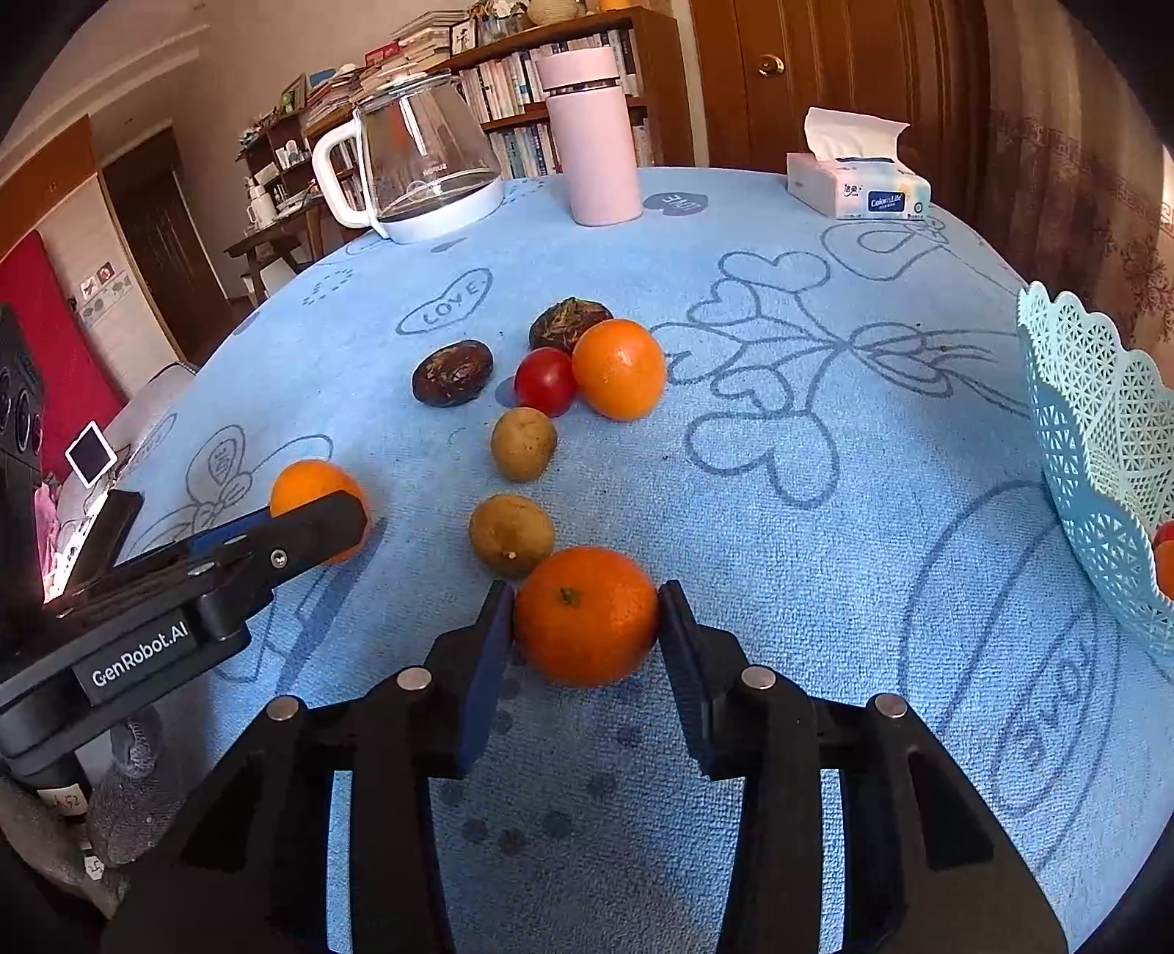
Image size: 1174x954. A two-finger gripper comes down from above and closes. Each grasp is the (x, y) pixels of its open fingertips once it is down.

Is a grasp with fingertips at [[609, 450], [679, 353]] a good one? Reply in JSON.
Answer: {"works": true}

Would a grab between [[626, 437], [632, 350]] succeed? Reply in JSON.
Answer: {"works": true}

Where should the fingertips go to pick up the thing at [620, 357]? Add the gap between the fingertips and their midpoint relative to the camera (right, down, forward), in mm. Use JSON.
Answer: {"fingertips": [[563, 401], [679, 377]], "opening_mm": 49, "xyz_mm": [16, -37, 181]}

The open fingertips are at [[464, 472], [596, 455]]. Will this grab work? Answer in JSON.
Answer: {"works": true}

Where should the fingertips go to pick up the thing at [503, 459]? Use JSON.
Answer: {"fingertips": [[472, 478], [585, 433]]}

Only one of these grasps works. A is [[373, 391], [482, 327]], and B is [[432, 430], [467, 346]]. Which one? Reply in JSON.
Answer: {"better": "B", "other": "misses"}

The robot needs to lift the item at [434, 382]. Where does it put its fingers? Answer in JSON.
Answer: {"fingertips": [[399, 412], [515, 356]]}

